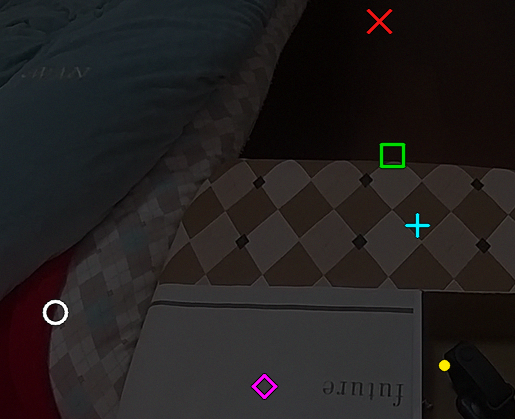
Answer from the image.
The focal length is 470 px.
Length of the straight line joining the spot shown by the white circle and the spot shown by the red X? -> 169.4 cm
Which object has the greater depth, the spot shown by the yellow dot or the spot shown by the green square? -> the spot shown by the green square
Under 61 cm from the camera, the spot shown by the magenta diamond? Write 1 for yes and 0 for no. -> 1
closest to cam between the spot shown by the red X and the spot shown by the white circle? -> the spot shown by the white circle
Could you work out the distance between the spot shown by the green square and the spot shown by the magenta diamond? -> 93.1 cm
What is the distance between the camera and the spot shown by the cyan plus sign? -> 44.7 cm
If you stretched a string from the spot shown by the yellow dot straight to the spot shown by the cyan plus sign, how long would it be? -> 15.3 cm
